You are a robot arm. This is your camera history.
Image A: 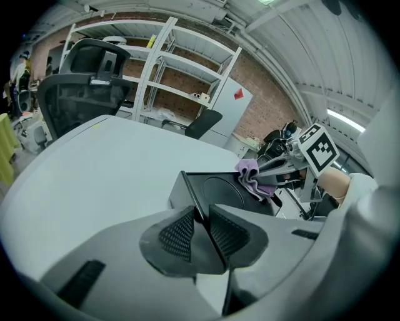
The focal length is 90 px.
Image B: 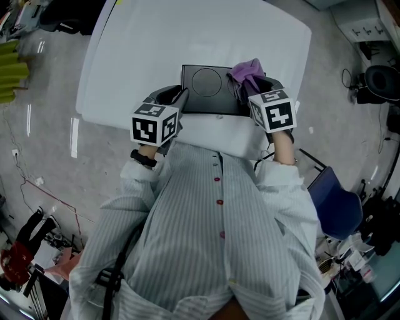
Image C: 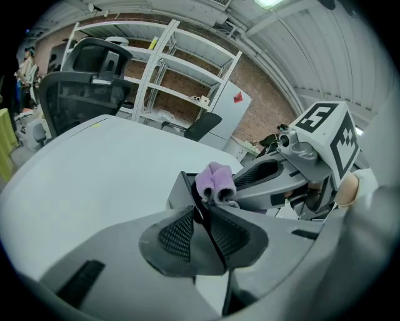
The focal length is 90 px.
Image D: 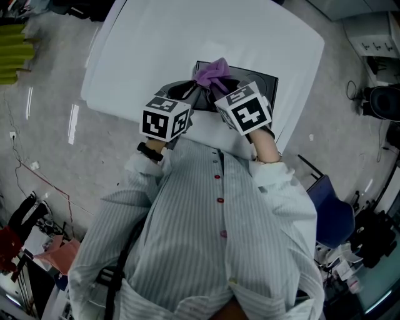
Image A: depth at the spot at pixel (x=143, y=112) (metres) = 1.1
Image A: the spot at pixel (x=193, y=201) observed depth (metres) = 0.1
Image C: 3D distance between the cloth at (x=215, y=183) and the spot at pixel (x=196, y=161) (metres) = 0.3
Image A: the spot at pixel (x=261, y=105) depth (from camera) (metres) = 1.9
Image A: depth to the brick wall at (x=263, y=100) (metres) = 1.9
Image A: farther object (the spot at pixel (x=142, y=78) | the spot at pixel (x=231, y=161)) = spot at pixel (x=142, y=78)
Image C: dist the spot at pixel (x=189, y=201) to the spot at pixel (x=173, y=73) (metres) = 2.1
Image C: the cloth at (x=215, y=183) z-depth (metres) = 0.1
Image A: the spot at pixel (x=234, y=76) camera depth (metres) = 1.5
